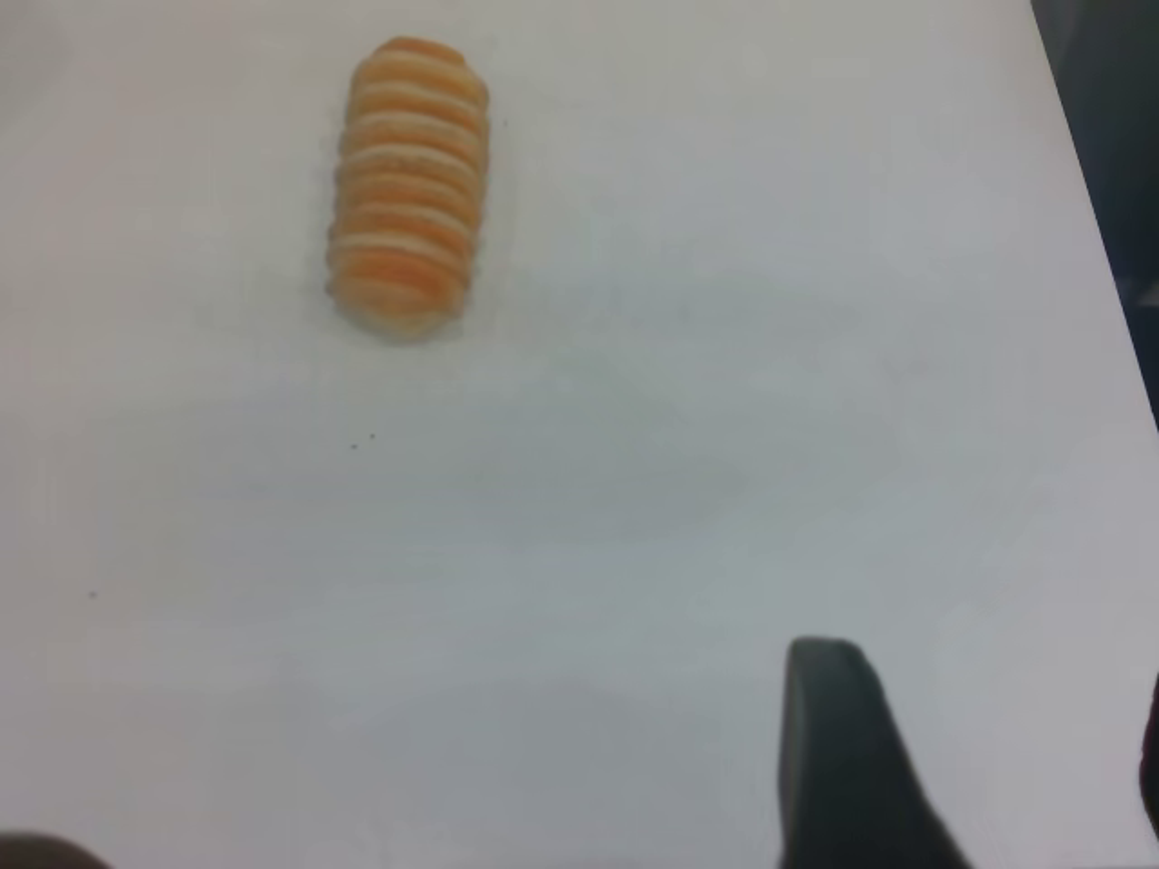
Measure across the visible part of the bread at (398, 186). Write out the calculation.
Physical size: about 6.4 cm
Opposite edges: (336, 180), (483, 196)
Size in pixels = sqrt((483 - 336)^2 + (196 - 180)^2) = 148 px
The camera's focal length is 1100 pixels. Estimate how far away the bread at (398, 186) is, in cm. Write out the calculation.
Distance from the camera = focal length * physical size / size in pixels = 1100 * 6.4 / 148 = 47.6 cm
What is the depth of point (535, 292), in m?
0.497
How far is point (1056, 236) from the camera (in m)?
0.533
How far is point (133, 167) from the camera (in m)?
0.508
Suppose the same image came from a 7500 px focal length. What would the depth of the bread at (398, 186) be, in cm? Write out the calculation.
Distance from the camera = focal length * physical size / size in pixels = 7500 * 6.4 / 148 = 324.3 cm
